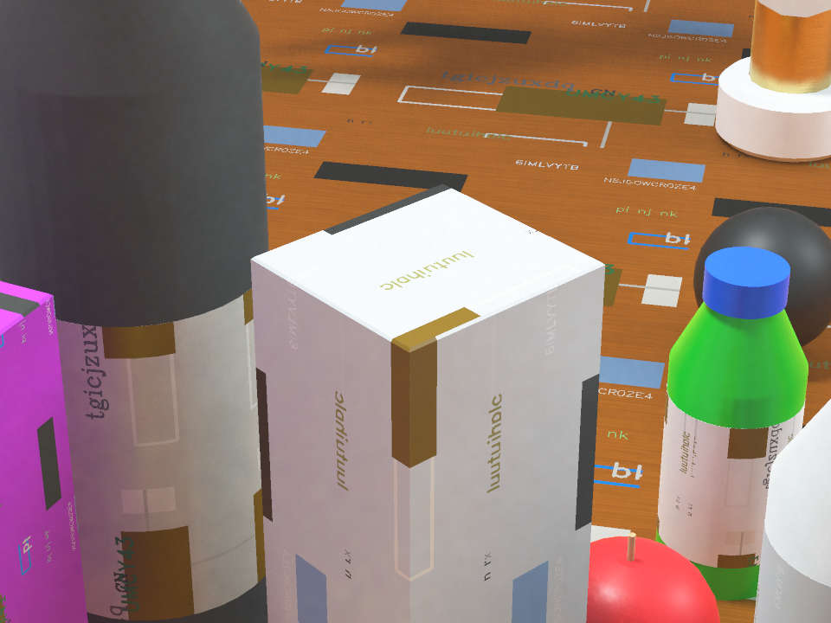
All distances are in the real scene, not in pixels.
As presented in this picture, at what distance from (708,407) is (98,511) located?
218 millimetres

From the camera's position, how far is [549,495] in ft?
1.94

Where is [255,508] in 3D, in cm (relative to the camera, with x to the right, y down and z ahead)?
(-5.4, 6.7, 66.7)

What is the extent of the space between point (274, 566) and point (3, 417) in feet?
0.41

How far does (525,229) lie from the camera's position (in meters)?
0.58

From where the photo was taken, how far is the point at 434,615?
0.57 m

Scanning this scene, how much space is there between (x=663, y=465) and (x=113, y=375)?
225 millimetres

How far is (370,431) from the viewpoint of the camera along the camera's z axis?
1.805 ft

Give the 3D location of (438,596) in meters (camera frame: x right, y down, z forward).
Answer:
(0.007, 0.083, 0.572)

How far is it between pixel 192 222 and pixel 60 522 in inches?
3.94

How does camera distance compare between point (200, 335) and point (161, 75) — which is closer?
point (161, 75)

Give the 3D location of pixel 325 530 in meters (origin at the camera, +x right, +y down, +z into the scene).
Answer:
(-0.027, 0.066, 0.588)

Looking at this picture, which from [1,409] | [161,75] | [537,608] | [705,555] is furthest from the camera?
[705,555]

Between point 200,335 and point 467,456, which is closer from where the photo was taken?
point 467,456

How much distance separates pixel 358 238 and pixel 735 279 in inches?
6.65

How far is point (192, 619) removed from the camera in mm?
668

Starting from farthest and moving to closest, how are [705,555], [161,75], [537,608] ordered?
[705,555] → [537,608] → [161,75]

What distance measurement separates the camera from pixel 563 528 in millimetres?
602

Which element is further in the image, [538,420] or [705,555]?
[705,555]

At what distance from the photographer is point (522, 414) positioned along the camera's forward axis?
1.857 feet

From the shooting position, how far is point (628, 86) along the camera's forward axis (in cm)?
116.2

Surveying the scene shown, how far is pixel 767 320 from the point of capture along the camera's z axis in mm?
692
